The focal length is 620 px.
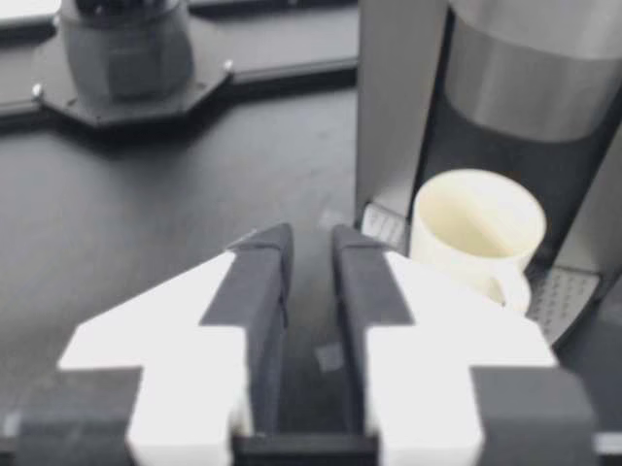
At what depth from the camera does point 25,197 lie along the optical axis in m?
0.564

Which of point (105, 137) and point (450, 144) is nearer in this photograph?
point (450, 144)

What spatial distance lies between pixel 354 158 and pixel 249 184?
0.353 feet

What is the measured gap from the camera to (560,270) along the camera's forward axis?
472mm

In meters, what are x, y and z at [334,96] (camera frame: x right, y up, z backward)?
(0.029, 0.160, -0.678)

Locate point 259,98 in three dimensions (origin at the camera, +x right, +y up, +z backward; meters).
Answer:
(-0.053, 0.156, -0.672)

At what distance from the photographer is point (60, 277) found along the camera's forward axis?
0.501 meters

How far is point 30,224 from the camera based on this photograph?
541 millimetres

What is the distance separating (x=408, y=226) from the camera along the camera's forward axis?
0.500m

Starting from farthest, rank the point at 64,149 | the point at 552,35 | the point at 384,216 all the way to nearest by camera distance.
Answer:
the point at 64,149 > the point at 384,216 > the point at 552,35

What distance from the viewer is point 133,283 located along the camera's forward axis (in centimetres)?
49.9

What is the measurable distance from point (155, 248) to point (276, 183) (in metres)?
0.130

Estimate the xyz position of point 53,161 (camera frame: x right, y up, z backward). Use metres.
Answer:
(-0.246, 0.078, -0.599)

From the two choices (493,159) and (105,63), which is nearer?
(493,159)

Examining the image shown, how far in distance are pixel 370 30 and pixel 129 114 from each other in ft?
0.988

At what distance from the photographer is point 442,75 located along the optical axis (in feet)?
1.308

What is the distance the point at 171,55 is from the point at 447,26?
0.320m

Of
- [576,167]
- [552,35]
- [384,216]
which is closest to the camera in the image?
[552,35]

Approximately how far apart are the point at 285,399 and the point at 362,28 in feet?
0.834

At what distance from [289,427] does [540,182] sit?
24.1 cm

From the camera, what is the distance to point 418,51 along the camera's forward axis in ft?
1.272

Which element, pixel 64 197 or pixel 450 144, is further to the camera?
pixel 64 197

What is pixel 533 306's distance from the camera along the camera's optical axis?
44.9 centimetres
